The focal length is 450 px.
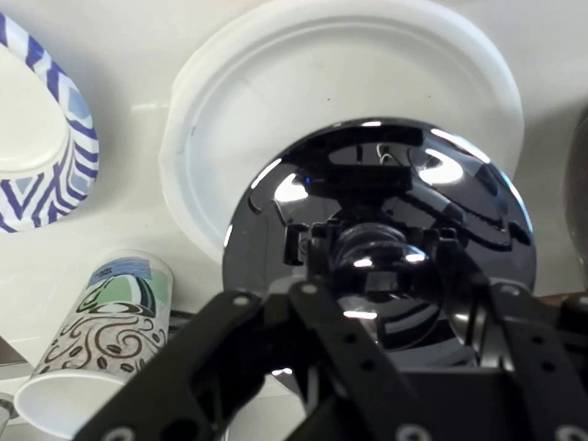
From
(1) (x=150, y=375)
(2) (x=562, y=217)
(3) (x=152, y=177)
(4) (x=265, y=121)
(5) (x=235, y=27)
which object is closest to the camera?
(1) (x=150, y=375)

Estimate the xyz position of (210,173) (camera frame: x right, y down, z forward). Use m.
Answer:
(-0.055, -0.031, 0.294)

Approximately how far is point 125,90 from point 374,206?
17.0cm

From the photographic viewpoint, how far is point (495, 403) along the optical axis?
0.283 ft

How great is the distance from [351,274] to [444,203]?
2.00 inches

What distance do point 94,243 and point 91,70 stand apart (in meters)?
0.141

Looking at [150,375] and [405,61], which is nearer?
[150,375]

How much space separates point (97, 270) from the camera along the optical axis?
33.8 cm

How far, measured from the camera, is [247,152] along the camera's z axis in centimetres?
28.9

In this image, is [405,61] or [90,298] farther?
[90,298]

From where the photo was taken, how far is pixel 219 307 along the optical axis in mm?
115

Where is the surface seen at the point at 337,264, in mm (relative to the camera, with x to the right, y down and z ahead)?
(16, 16, 161)

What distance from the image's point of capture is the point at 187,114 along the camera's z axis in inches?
9.98

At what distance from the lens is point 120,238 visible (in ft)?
1.120

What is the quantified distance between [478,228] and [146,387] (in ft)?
0.465

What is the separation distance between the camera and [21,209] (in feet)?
0.918

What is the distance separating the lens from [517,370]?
0.086m

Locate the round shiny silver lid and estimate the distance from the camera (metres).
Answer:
(368, 177), 0.180 metres
